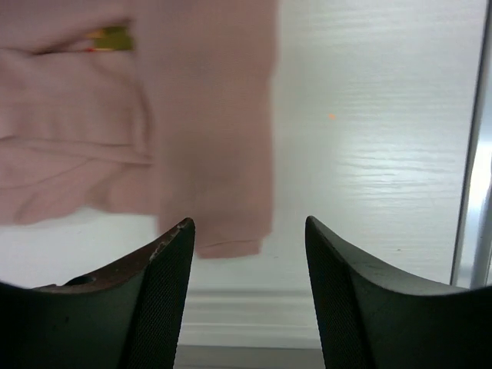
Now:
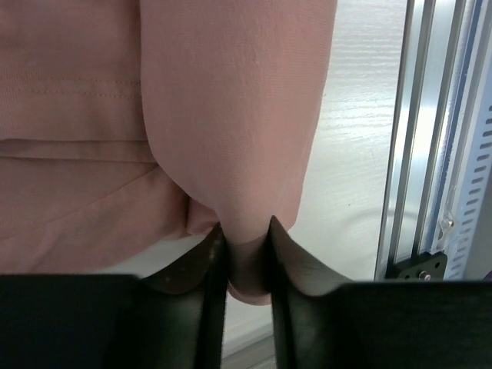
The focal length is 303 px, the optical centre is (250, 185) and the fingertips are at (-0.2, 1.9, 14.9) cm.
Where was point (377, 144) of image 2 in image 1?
[439, 191]
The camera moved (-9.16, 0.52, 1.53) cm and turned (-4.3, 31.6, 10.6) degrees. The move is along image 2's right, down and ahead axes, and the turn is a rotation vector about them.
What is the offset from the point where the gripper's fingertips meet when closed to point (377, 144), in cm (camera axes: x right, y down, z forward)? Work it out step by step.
Match in image 1: (439, 191)
Lens distortion: small
Corrected for the turn = (439, 191) rotated by (4.3, -31.6, -10.6) degrees = (249, 153)
Disparity in x = 249 - 377 = -128 px
Pixels from centre = 249 - 250 = -1 px
Depth = (focal length * move right - pixels from centre * move ahead) / disparity = (303 * (-9.16) - (-1) * 1.53) / (-128) = (-2775.48 - (-1.53)) / (-128) = -2773.95 / (-128) = 21.7 cm
Right of the camera = (x - centre x) * depth / focal length = (377 - 250) * 21.7 / 303 = 9.1 cm
Down from the camera = (y - centre y) * depth / focal length = (144 - 185) * 21.7 / 303 = -2.9 cm
Offset = (right, down, depth) - fingertips = (9.1, -2.9, 21.7) - (-0.2, 1.9, 14.9) = (9.3, -4.8, 6.8) cm
Would the fingertips close on that exact spot? no
